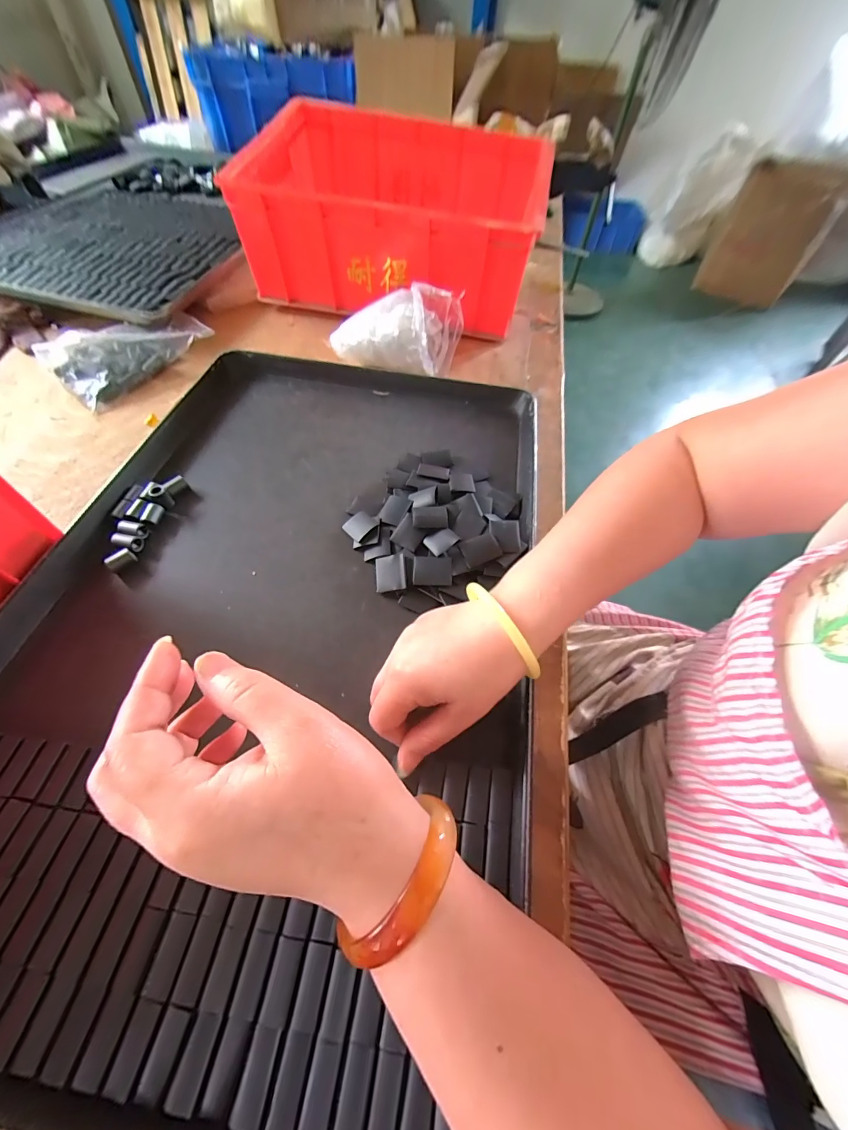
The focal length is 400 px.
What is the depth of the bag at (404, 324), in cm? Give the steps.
Edge pixels: (330, 335), (461, 335)
Physical span ≈ 15.9 cm
Span in pixels = 461 − 330 = 131 px
Depth = focal length × physical span ÷ span in pixels = 400 × 15.9 ÷ 131 = 48.5 cm
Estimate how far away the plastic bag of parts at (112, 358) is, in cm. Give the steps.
Edge pixels: (69, 393), (191, 317)
Physical span ≈ 18.0 cm
Span in pixels = √((191 − 69)² + (393 − 317)²) = 144 px
Depth = focal length × physical span ÷ span in pixels = 400 × 18.0 ÷ 144 = 50.0 cm
